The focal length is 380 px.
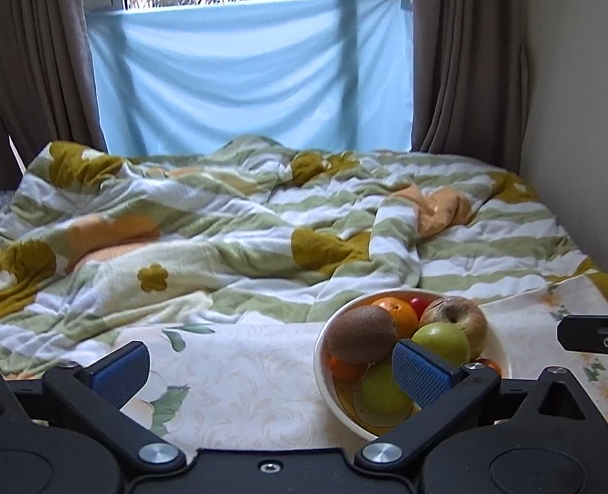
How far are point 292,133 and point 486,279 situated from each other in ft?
3.42

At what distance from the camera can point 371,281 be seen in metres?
0.66

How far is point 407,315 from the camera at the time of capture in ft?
1.18

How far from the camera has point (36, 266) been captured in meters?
0.77

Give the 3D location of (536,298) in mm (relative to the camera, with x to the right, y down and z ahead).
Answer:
(317, 67, 443)

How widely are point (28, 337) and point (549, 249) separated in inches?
47.98

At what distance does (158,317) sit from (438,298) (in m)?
0.53

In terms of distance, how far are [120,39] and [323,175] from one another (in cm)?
101.1

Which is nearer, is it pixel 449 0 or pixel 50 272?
pixel 50 272

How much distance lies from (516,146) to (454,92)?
0.32 metres

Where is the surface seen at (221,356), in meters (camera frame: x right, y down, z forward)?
(-0.086, 0.115, 0.384)

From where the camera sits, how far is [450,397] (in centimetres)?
8.3

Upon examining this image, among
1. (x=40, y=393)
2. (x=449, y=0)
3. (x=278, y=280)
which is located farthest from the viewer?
(x=449, y=0)

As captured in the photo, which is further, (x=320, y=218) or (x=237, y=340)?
(x=320, y=218)

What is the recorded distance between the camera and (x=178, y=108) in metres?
1.43

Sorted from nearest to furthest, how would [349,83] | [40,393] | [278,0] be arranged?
1. [40,393]
2. [278,0]
3. [349,83]

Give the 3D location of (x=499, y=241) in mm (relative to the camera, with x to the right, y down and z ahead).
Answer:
(488, -16, 854)

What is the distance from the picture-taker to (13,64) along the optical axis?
102.9cm

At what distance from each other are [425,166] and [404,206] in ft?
1.32

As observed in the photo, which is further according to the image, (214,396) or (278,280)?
(278,280)

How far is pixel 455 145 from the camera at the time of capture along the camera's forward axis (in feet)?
4.56

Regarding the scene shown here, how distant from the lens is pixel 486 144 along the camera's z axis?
54.31 inches

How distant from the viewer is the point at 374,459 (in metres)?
0.06
